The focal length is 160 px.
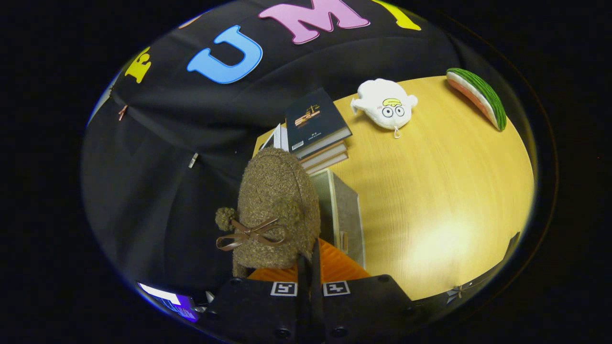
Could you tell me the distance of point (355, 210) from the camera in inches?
12.48

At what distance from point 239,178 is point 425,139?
3.564 ft

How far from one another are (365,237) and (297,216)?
278 mm

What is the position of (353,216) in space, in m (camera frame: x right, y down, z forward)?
(0.084, 0.085, 0.291)

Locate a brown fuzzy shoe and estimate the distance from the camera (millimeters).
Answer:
(277, 200), 121 millimeters

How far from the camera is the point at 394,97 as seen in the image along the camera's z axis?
0.322 metres

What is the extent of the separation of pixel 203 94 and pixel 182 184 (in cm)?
60.5

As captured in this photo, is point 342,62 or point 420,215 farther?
point 342,62

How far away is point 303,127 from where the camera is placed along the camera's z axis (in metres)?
0.427

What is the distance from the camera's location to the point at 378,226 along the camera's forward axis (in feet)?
1.044

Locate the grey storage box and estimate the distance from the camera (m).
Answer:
(346,210), 0.260 m

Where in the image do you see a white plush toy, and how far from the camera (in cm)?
[385, 107], 33.7 cm

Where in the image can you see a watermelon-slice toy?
[478, 95]

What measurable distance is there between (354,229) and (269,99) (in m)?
0.719

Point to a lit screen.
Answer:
[167,298]

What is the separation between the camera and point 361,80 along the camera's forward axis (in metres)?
0.558

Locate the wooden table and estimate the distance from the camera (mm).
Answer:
(430, 191), 277 mm

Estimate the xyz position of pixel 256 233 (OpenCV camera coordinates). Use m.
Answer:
(-0.040, 0.048, 0.105)

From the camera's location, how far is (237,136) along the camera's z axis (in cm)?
84.0

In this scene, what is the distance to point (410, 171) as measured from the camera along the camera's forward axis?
0.327 metres

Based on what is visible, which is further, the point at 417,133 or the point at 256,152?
the point at 256,152

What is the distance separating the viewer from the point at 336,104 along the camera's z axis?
0.614 metres

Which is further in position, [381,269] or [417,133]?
[417,133]
